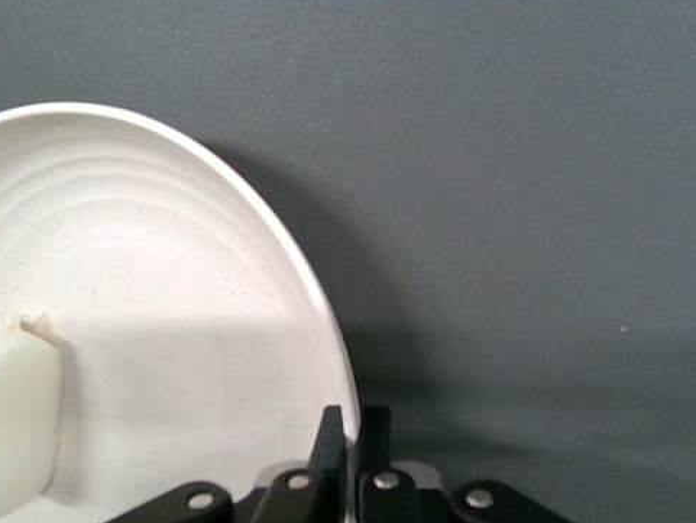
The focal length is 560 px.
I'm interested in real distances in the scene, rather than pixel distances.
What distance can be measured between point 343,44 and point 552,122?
2.54 inches

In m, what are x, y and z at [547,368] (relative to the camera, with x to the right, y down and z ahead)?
(0.058, 0.031, 0.160)

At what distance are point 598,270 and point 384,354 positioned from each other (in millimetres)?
68

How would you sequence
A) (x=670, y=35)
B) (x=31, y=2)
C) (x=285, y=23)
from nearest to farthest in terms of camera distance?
(x=670, y=35) < (x=285, y=23) < (x=31, y=2)

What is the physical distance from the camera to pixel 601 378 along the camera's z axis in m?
0.16

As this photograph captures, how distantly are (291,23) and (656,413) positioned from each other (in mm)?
155

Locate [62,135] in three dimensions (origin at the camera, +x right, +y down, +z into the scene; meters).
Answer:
(-0.087, -0.039, 0.175)

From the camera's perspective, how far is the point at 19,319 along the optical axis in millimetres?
201

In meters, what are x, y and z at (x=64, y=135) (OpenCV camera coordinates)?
(-0.087, -0.039, 0.175)

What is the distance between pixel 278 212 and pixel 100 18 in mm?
88

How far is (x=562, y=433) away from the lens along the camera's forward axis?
0.529ft

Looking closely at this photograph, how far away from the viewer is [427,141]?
161 mm

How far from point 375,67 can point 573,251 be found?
0.08 meters

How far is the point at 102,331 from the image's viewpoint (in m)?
0.20

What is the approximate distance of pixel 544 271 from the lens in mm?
156

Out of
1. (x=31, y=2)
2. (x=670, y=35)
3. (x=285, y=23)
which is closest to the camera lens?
(x=670, y=35)

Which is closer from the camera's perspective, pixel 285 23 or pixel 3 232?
pixel 285 23

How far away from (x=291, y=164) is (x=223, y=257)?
0.117 feet

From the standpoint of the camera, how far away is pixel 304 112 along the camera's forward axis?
170mm

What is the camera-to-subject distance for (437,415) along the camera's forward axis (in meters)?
0.17

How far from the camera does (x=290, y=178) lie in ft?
0.57

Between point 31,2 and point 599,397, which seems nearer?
point 599,397
